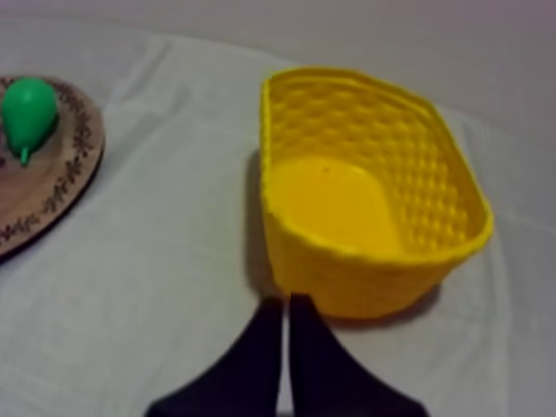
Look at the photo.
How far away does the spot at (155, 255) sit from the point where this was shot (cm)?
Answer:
34.7 centimeters.
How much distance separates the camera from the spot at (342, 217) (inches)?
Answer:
It's roughly 16.3 inches from the lens.
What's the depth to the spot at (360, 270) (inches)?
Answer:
It's about 10.3 inches away.
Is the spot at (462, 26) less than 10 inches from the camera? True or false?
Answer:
False.
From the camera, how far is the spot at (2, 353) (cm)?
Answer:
26.0 centimeters.
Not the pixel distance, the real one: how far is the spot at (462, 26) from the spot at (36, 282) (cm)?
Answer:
About 61.5 centimeters.
